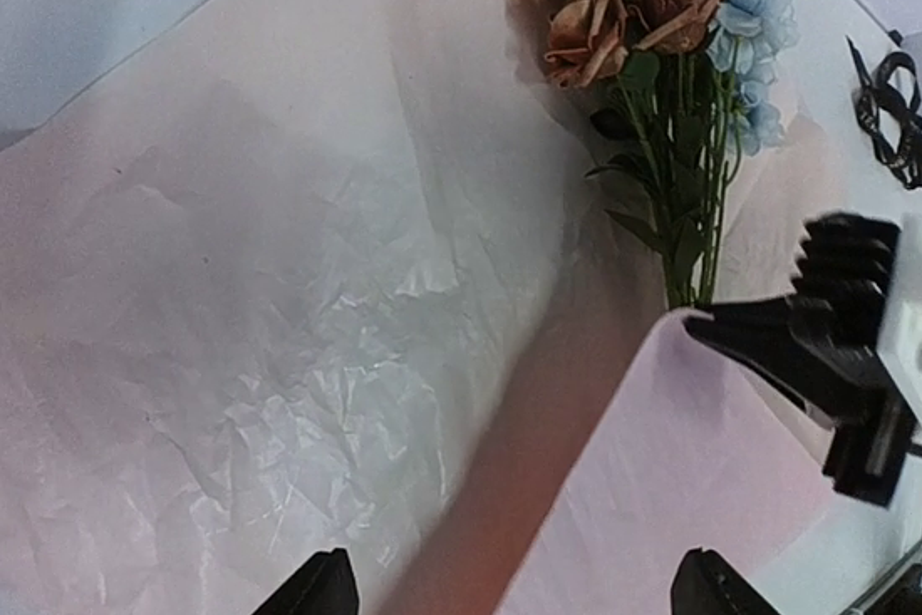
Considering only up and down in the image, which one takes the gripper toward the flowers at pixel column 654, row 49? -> up
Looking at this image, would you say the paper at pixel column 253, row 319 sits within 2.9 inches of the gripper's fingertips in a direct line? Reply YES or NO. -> NO.
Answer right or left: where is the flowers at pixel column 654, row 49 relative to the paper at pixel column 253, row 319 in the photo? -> right
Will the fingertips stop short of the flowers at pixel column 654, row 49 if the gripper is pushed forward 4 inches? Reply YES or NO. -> YES.
